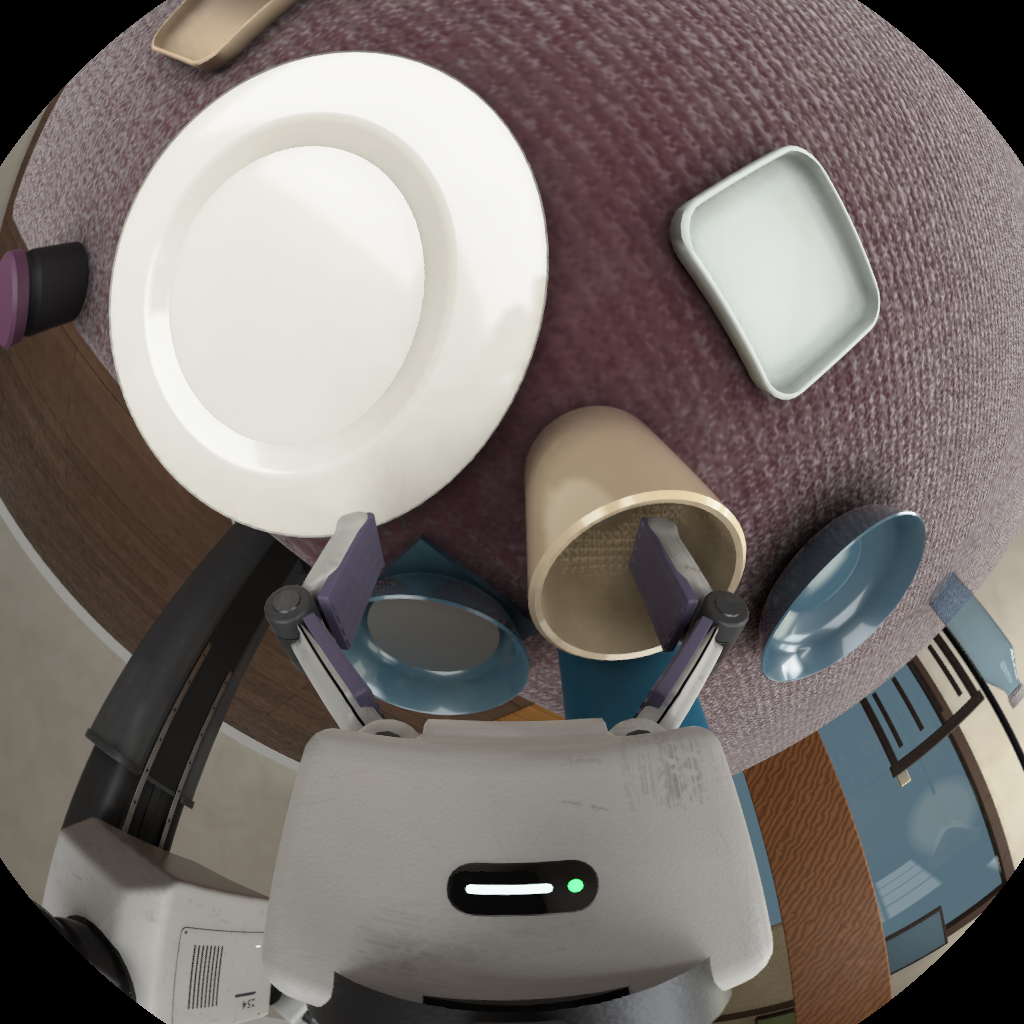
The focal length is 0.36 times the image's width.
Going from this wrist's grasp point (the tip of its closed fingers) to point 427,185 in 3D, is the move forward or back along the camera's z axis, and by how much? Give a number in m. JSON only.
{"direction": "back", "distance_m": 0.031}

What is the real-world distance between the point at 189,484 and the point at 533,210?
0.238 m

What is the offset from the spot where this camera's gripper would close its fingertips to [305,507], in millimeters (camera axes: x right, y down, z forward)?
(-111, -13, 46)

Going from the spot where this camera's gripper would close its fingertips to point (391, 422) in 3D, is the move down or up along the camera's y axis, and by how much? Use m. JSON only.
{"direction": "up", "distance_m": 0.052}

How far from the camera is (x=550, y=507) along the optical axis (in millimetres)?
117

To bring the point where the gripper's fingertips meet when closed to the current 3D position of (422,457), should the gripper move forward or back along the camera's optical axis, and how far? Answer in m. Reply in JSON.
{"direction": "forward", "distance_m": 0.032}

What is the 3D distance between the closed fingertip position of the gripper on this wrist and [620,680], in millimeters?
80

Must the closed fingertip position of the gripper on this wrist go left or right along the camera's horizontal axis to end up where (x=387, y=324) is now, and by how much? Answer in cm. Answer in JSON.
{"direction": "left", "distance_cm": 5.4}

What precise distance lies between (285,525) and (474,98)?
9.11 inches

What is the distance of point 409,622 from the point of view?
0.753 feet

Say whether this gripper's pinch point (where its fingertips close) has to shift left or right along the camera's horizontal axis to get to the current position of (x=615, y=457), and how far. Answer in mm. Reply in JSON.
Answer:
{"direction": "right", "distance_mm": 35}

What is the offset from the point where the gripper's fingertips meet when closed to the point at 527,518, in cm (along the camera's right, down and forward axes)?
(0.7, -0.8, 0.6)

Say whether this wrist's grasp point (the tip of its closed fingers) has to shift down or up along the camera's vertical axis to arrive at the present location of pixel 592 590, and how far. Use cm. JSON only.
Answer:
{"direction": "down", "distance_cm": 2.4}

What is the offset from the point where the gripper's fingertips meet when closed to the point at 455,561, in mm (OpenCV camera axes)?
(-32, 18, 81)

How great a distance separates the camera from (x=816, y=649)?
25.2 centimetres

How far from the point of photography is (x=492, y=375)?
148 millimetres

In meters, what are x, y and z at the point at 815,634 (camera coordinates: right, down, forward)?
(0.288, 0.116, 0.258)

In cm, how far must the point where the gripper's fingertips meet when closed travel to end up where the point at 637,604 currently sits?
6.5

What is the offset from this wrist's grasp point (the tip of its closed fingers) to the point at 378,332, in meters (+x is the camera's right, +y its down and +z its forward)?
(-0.058, -0.091, 0.010)

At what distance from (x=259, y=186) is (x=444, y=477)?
0.592 feet
